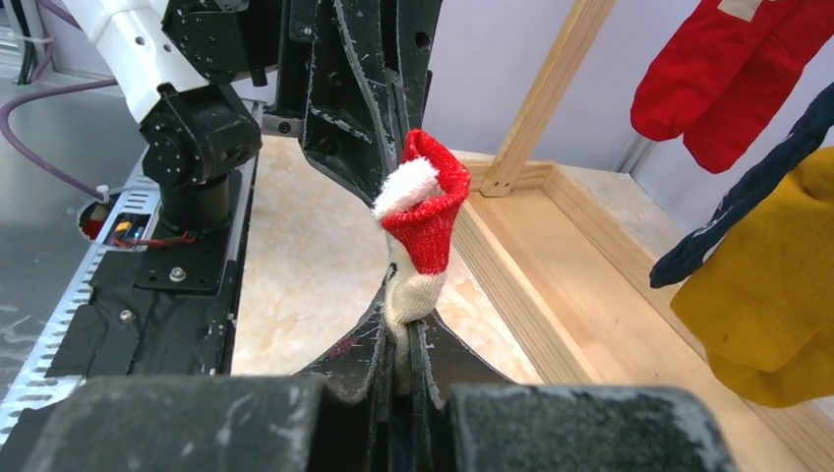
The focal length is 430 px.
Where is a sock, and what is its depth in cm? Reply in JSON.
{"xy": [716, 39], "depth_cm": 44.2}
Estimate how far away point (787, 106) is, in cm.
61.8
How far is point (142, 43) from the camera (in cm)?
34.1
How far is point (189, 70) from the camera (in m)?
0.354
